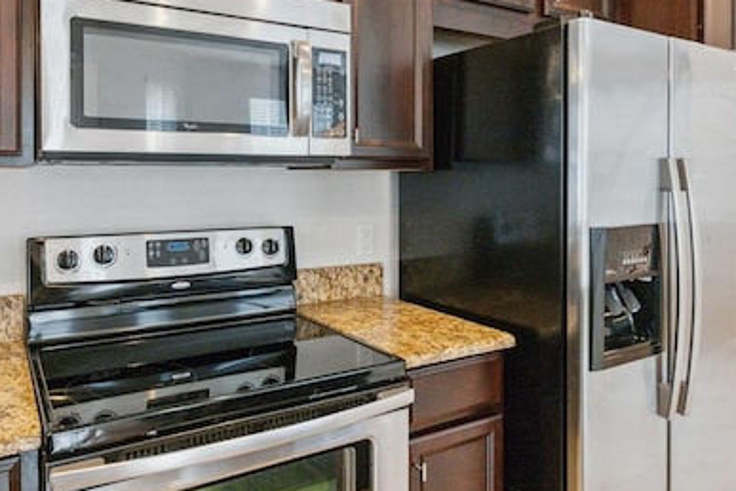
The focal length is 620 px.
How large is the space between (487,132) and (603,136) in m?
0.34

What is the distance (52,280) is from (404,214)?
46.1 inches

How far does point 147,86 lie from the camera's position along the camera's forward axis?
1.38 meters

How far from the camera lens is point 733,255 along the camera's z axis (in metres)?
2.06

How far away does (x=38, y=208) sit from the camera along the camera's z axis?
5.27 ft

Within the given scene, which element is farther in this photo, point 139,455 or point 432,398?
point 432,398

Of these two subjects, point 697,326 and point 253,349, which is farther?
point 697,326

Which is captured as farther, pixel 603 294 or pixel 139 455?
pixel 603 294

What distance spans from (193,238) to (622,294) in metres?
1.25

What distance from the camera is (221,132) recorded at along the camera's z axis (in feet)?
4.89

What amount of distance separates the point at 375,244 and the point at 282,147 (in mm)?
732

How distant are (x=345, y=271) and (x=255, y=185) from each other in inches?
17.5

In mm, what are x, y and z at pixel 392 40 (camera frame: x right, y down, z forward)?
(71, -618, 1831)

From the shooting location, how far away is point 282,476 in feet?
4.50

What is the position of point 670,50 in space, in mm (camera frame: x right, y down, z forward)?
(856, -558, 1785)

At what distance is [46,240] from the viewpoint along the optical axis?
1.55 meters

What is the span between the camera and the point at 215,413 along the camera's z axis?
122 centimetres

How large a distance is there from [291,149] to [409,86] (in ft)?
1.60

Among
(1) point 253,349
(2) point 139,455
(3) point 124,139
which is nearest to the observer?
(2) point 139,455

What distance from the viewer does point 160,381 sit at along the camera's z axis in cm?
134

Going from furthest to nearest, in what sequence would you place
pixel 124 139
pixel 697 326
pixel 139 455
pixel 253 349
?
pixel 697 326 > pixel 253 349 > pixel 124 139 > pixel 139 455

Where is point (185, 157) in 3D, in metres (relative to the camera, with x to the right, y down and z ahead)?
(-0.45, -0.22, 1.46)

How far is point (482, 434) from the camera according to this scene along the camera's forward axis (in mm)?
1741
